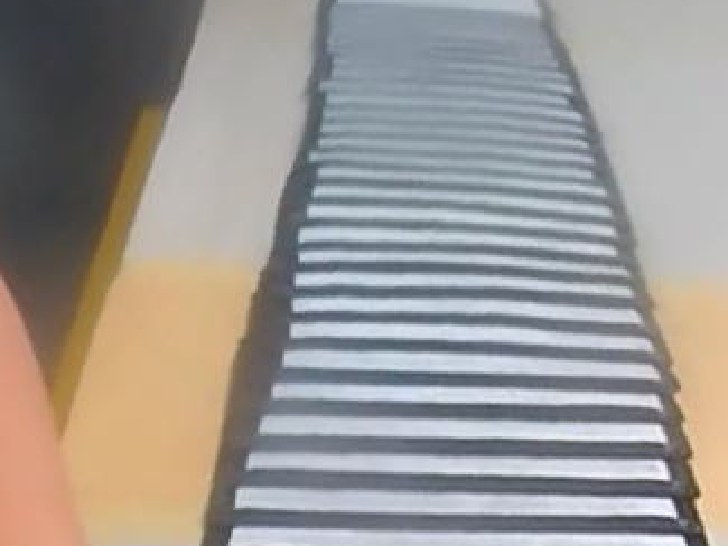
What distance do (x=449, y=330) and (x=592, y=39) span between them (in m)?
0.80

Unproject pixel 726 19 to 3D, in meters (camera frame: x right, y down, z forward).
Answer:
(0.304, -0.213, 1.048)

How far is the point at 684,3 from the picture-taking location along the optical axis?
1087mm

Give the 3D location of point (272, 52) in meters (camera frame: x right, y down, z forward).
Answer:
(-0.058, -0.140, 0.811)

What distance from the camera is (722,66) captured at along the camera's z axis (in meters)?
1.06

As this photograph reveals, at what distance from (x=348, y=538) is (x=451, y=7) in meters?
0.60

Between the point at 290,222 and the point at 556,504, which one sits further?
the point at 290,222

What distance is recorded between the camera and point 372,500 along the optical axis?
43.9 cm

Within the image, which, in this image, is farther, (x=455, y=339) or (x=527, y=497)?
(x=455, y=339)

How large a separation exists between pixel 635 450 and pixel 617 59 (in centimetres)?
82.2

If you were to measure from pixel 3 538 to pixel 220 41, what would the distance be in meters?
0.60

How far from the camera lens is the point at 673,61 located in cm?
114.3

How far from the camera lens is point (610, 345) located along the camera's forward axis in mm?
534

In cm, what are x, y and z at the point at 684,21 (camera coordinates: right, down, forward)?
(28.3, -22.2, 110.5)

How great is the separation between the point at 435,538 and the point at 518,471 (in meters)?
0.05

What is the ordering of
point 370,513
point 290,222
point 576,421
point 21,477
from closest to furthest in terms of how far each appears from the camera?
point 21,477 < point 370,513 < point 576,421 < point 290,222

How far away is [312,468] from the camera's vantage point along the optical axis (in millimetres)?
456

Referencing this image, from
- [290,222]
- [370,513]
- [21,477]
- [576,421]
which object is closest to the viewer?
[21,477]

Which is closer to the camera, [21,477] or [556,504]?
[21,477]

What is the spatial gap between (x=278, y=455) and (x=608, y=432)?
12.7cm

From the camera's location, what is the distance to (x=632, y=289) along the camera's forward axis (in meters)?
0.58

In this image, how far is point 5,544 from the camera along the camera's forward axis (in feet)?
0.89

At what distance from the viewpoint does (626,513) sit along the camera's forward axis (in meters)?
0.45
